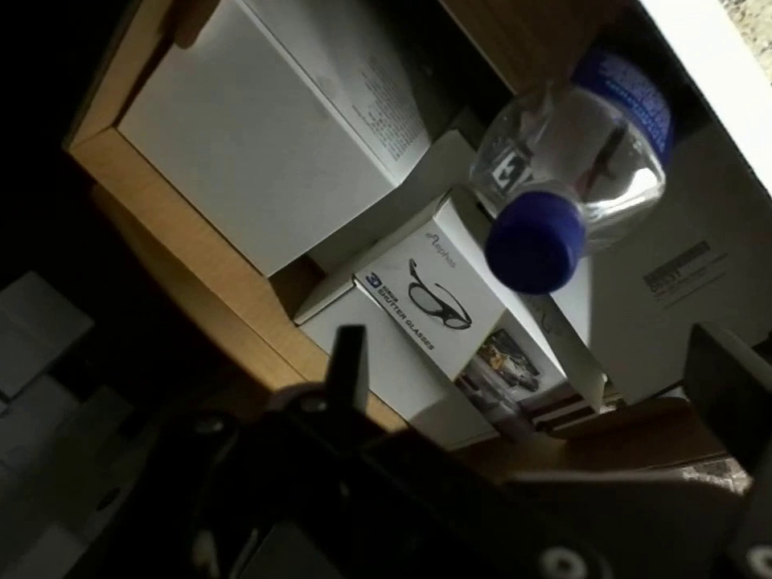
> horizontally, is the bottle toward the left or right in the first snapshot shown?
right
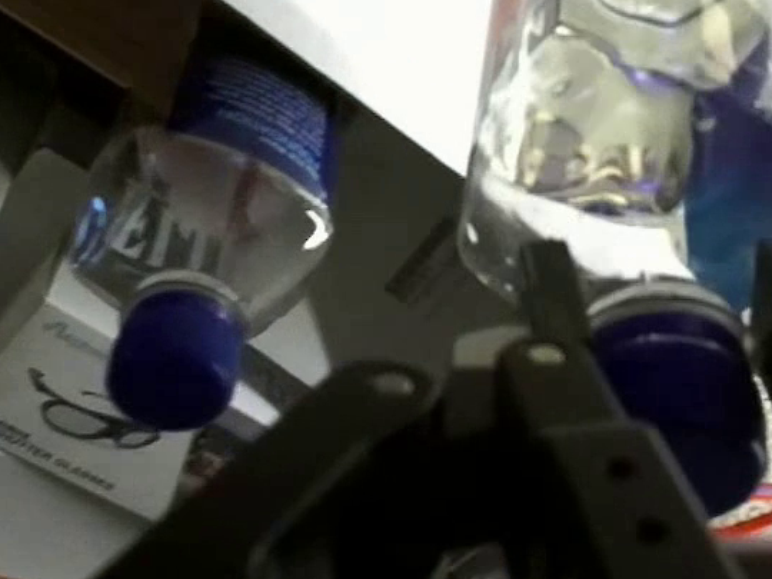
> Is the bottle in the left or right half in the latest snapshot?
left
